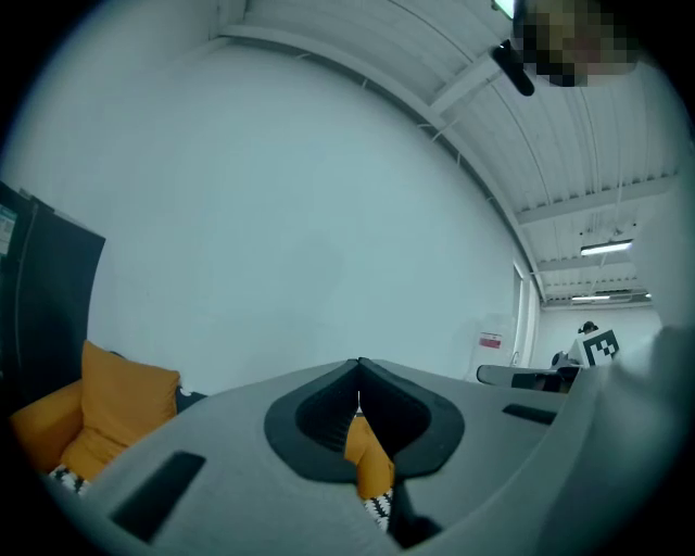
The z-distance from the camera to the white wall at <359, 315> is 66.3 cm.
Of the spot at pixel <470, 279> and the spot at pixel <219, 314>, the camera is farther from the spot at pixel <470, 279>.
The spot at pixel <307, 282> appears at a camera distance of 58.6 cm.
The camera's distance to the spot at pixel <345, 185> comes out to 69.0 cm.
Measured point to point, the white wall at <359, 315> and the spot at pixel <236, 335> are 46.3 cm apart.
The distance of the spot at pixel <321, 150> from the spot at pixel <345, 185> is about 21.4 cm.
The distance from the camera to the spot at pixel <351, 350> is 63.2 cm.
